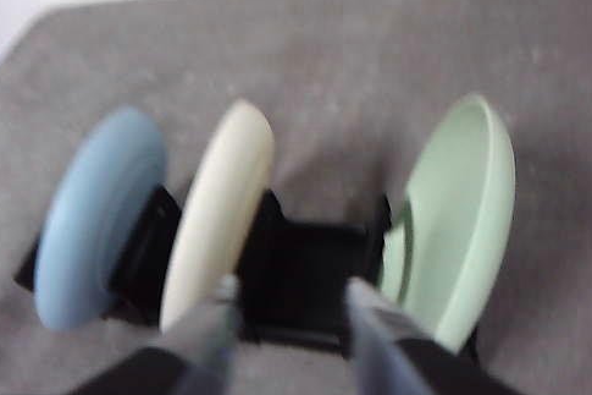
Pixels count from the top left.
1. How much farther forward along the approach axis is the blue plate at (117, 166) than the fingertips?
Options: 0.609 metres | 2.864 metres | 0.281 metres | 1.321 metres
0.281 metres
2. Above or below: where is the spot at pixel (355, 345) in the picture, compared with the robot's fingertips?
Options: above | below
below
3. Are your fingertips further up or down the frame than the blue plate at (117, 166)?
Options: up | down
down
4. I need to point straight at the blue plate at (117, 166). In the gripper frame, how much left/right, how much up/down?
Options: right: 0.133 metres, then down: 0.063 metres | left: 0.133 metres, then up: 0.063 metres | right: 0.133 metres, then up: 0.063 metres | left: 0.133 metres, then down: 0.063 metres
left: 0.133 metres, then down: 0.063 metres
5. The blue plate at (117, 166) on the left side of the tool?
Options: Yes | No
Yes
